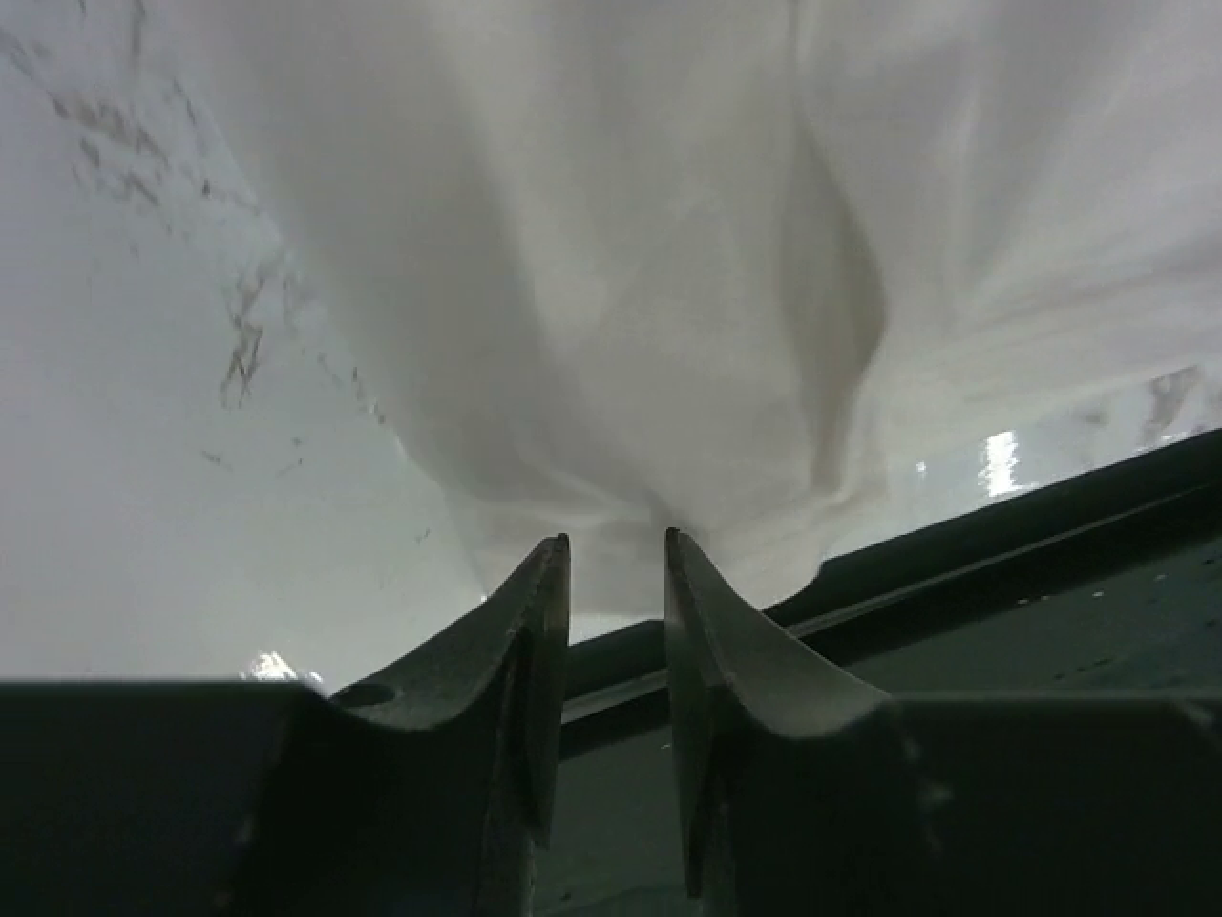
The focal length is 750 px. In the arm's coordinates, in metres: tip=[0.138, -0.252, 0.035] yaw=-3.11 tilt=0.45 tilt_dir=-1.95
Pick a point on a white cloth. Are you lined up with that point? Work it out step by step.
White cloth: pixel (663, 262)
Spot straight below the gripper: (593, 491)
Error right in the picture: about 0.016 m
Error up in the picture: about 0.053 m
Picture right, in the arm's axes = (cos(yaw), sin(yaw)) = (cos(-3.11), sin(-3.11)) = (-1.000, -0.032)
Picture up, in the arm's axes = (-sin(yaw), cos(yaw)) = (0.032, -1.000)
Move = error right * picture right + error up * picture up = 0.016 * (-1.000, -0.032) + 0.053 * (0.032, -1.000) = (-0.014, -0.054) m
New position = tip + move = (0.138, -0.252) + (-0.014, -0.054) = (0.124, -0.306) m
Distance to move = sqrt((-0.014)^2 + (-0.054)^2) = 0.056 m
Lined up (within 0.02 m)? 0.056 >= 0.02, so no
